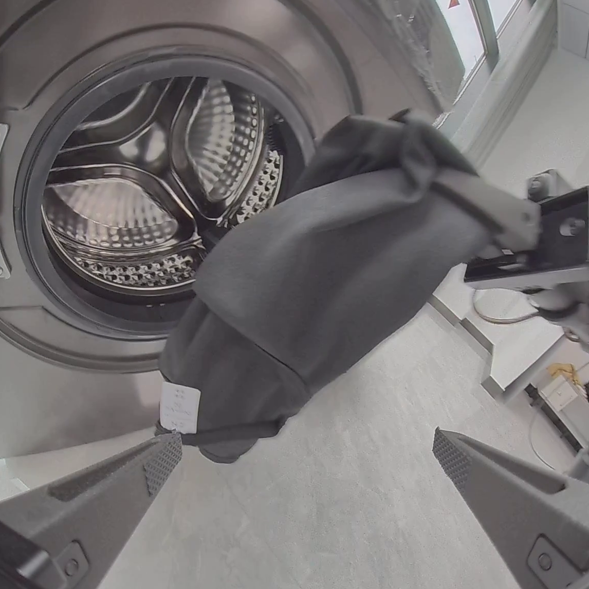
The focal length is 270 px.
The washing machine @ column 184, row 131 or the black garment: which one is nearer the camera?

the black garment

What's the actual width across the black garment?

89 millimeters

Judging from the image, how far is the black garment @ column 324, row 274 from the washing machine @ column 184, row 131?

469 millimeters

